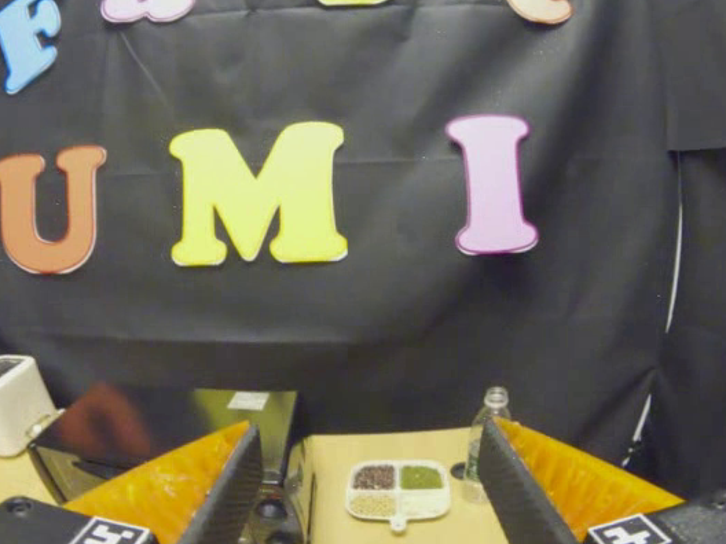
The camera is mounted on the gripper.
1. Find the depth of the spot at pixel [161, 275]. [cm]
84.9cm.
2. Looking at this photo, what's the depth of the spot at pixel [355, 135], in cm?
81.9cm.
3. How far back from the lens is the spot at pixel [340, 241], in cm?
85.1cm.
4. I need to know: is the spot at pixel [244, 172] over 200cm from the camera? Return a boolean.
False
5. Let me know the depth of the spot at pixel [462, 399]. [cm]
88.9cm.
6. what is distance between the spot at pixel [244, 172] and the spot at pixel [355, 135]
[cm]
23.3cm.
